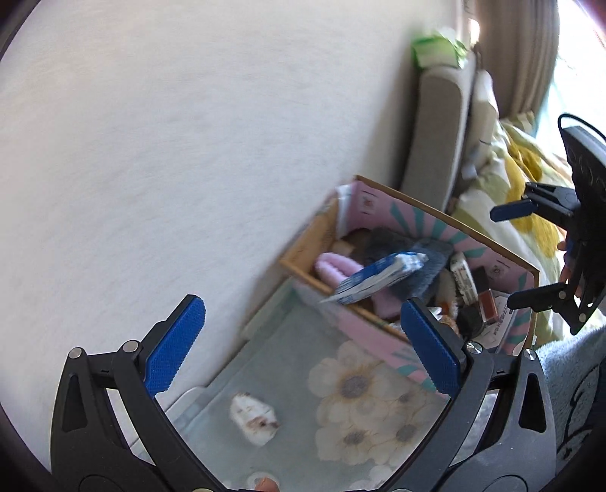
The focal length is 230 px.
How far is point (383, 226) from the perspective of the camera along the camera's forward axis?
320mm

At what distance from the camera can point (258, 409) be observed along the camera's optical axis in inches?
9.35

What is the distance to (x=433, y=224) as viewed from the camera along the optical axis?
0.269m

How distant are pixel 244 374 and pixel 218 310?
12.4 cm

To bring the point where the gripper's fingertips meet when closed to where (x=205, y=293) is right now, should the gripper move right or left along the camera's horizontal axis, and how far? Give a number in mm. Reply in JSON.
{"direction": "left", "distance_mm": 93}

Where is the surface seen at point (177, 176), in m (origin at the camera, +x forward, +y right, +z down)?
(0.134, -0.084, -0.050)

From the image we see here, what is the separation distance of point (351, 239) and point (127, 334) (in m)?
0.313

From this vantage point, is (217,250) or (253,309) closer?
(217,250)

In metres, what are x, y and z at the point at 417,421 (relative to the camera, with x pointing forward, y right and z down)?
(0.222, 0.154, 0.231)

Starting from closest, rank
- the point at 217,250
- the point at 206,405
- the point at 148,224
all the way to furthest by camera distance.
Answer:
the point at 148,224, the point at 217,250, the point at 206,405

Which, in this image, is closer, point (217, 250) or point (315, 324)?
point (217, 250)

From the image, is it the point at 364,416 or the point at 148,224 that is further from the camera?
the point at 364,416

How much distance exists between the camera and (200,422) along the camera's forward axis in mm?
245

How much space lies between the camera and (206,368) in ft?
0.863

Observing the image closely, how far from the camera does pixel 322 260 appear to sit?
30.5 centimetres

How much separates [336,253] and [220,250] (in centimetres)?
18.2

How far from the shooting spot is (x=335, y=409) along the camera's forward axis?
0.251 meters

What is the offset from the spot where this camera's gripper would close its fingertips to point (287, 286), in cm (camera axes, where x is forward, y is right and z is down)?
(18.1, -2.1, 1.4)

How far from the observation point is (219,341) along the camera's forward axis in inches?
10.18

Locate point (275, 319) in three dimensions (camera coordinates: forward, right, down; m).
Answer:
(0.324, -0.040, 0.099)

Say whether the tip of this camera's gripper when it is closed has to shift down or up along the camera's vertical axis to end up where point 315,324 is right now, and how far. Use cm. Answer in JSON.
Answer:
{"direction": "down", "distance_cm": 6.9}

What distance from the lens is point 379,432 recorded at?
0.223 metres

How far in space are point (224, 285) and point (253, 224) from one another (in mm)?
68

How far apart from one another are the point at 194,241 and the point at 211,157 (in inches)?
2.65

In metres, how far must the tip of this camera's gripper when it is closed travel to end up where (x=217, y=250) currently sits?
0.106

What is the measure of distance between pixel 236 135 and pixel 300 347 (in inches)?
10.66

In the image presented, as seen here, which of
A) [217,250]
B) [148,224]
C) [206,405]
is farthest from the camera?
[206,405]
